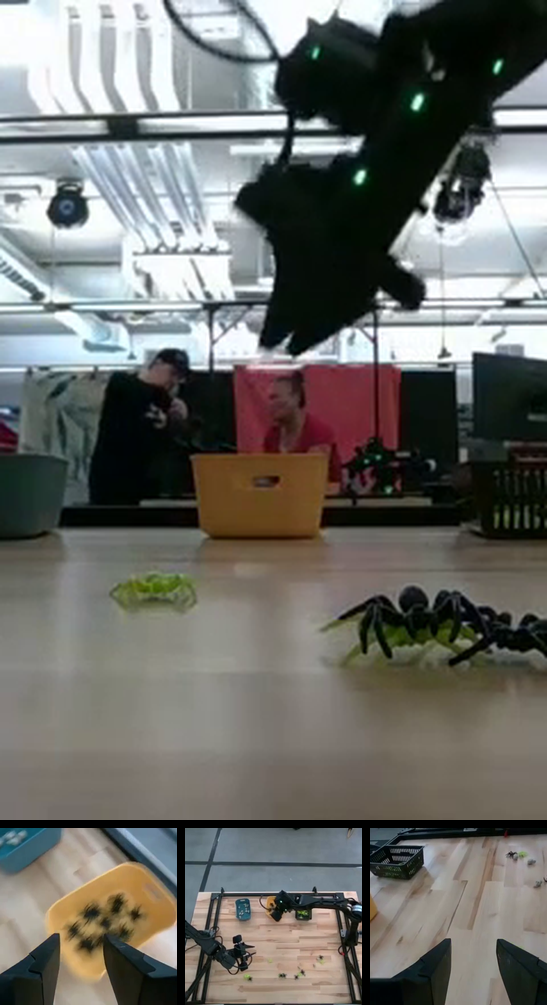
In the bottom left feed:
distant one of the orange tray at x=154, y=894, the spot at pixel x=136, y=985:
orange tray at x=154, y=894
the spot at pixel x=175, y=922 range from camera (cm):
20
depth of the spot at pixel x=136, y=938 (cm):
24
